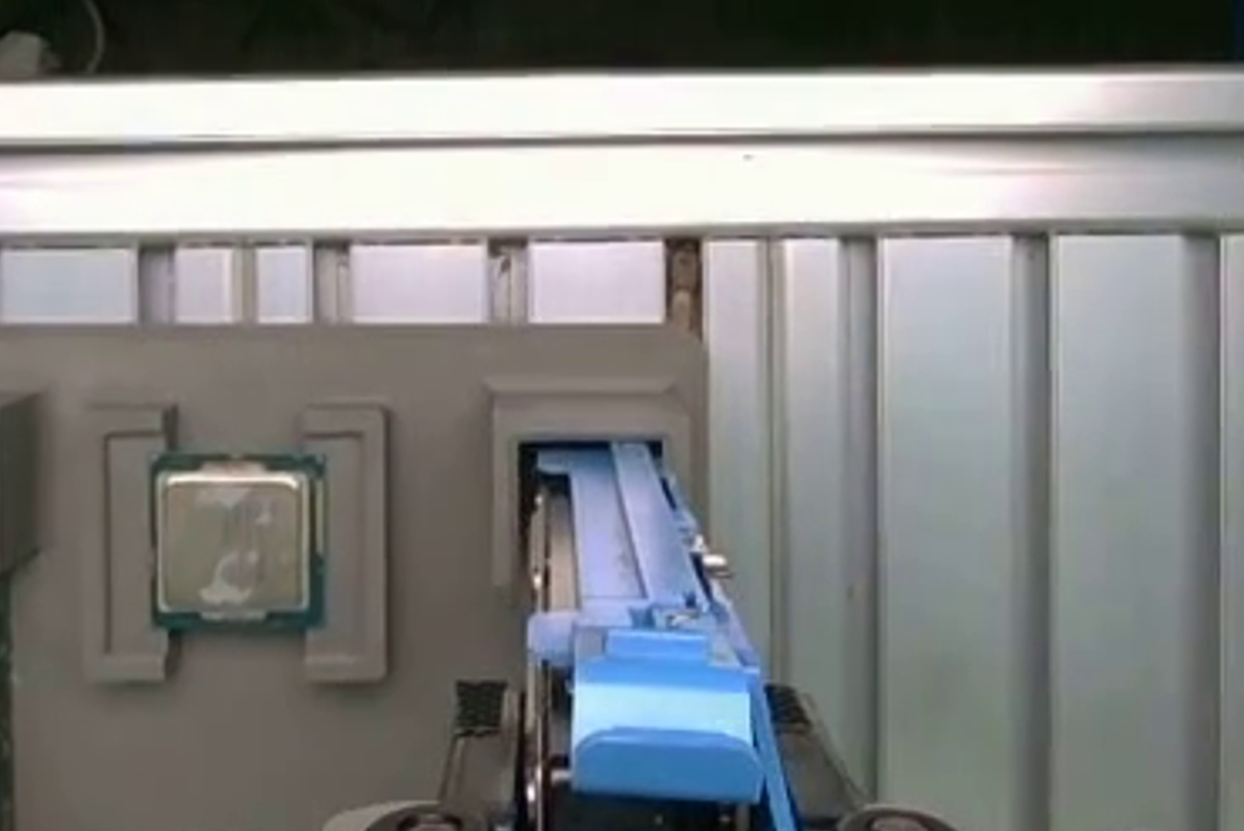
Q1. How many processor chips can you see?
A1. I can see one processor chip.

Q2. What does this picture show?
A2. It shows a grey fixture on a ribbed metal table, holding a square processor chip and a long blue plastic part, with my gripper at the bottom edge.

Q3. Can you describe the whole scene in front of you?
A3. A grey plastic fixture sits on a silvery ribbed metal surface, with a processor chip resting between two raised holders on its left. To the right, a blue mechanical-looking part has one end in a raised slot and reaches down towards my gripper. A shiny metal rail crosses the view above, with a dark area beyond it.

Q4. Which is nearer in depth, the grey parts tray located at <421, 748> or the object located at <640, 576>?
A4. the object located at <640, 576>

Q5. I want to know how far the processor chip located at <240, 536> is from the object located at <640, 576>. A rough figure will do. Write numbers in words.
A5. five inches

